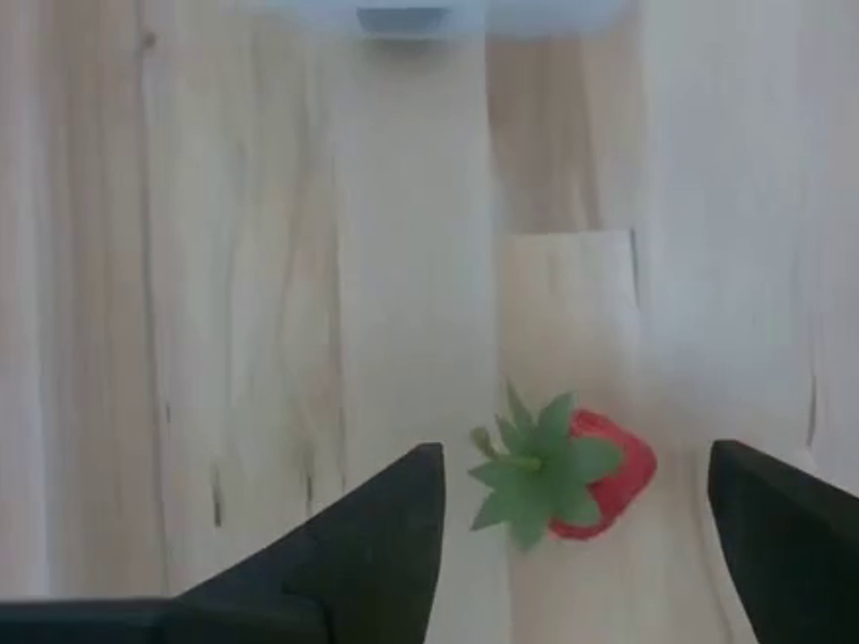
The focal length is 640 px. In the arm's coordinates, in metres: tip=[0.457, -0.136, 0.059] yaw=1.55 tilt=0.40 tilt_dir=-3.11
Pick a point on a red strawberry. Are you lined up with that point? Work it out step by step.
Red strawberry: pixel (564, 472)
Going straight down, the gripper lands at: (562, 434)
Offset right in the picture: about 0.001 m
Offset up in the picture: about -0.009 m
Picture right, in the arm's axes = (cos(yaw), sin(yaw)) = (cos(1.55), sin(1.55)) = (0.021, 1.000)
Picture up, in the arm's axes = (-sin(yaw), cos(yaw)) = (-1.000, 0.021)
Move = offset right * picture right + offset up * picture up = 0.001 * (0.021, 1.000) + (-0.009) * (-1.000, 0.021) = (0.009, 0.001) m
Goal = tip + move = (0.457, -0.136) + (0.009, 0.001) = (0.466, -0.135) m
Length of the move = sqrt(0.009^2 + 0.001^2) = 0.009 m
Lined up (within 0.02 m)? 0.009 < 0.02, so yes
